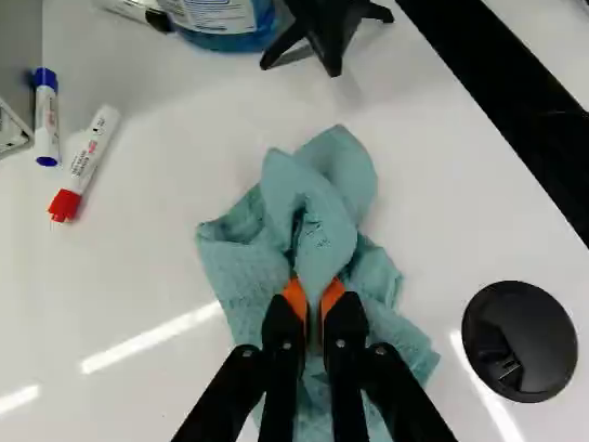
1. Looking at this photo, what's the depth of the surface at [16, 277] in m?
0.243 m
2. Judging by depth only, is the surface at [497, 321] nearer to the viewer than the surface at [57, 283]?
yes
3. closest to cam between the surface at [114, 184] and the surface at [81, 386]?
the surface at [81, 386]
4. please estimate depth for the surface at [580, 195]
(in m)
0.216 m
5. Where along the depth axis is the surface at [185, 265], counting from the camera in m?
0.230 m
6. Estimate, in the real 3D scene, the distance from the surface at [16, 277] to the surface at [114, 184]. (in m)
0.118 m
